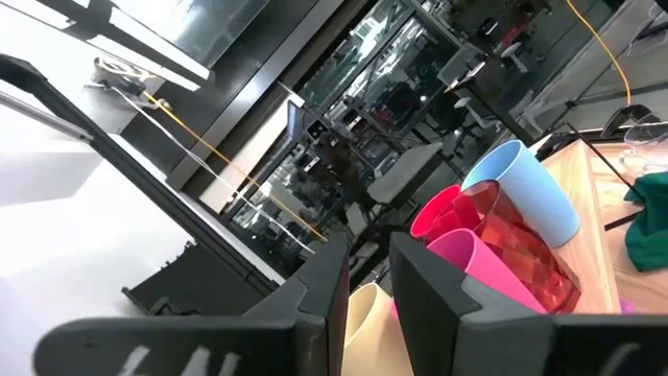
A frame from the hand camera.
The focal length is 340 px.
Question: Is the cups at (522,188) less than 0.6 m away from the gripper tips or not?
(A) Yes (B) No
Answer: A

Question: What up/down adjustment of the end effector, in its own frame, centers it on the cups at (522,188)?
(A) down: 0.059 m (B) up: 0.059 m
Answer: A

